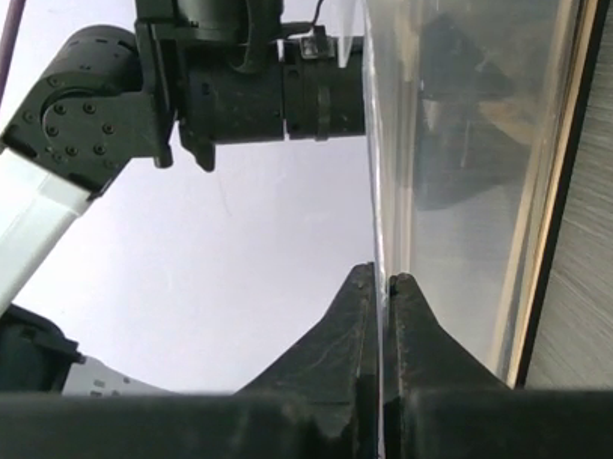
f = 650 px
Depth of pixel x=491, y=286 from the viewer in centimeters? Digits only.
41.4
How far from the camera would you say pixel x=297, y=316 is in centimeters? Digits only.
89.1
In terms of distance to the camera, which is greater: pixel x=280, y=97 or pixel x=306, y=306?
pixel x=306, y=306
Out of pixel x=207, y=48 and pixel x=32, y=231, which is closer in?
pixel x=207, y=48
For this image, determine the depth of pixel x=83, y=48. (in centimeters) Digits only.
34.2
